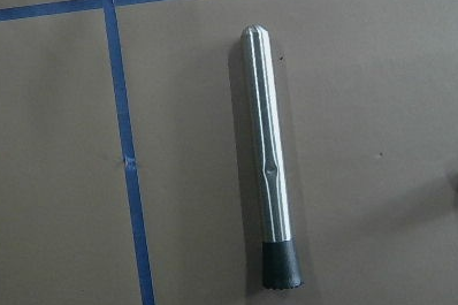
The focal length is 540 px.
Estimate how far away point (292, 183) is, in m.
0.441
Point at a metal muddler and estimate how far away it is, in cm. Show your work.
Position in the image: (282, 274)
Edge pixels: (248, 27), (283, 288)
Apparent size = sqrt((283 - 248)**2 + (288 - 27)**2) = 263 px
Real size ~ 20.7 cm
Depth = focal length * real size / apparent size = 540 * 20.7 / 263 = 42.5 cm
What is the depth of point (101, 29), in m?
0.442
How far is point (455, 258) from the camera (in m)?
0.444
